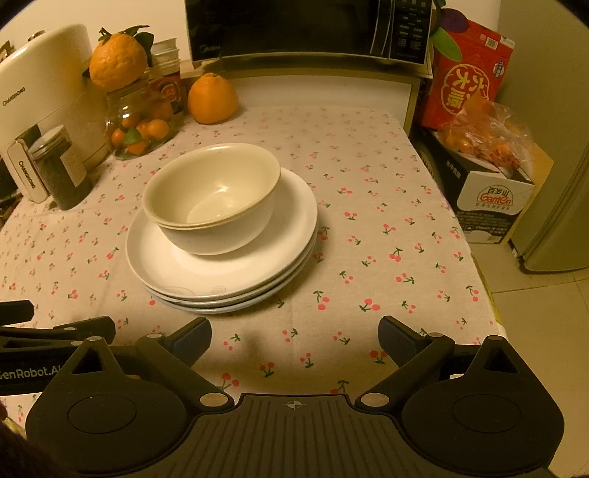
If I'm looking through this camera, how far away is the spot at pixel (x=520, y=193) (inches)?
20.5in
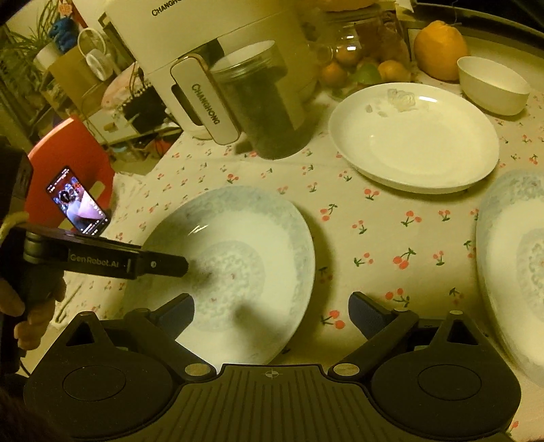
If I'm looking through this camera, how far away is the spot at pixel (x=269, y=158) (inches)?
10.8in
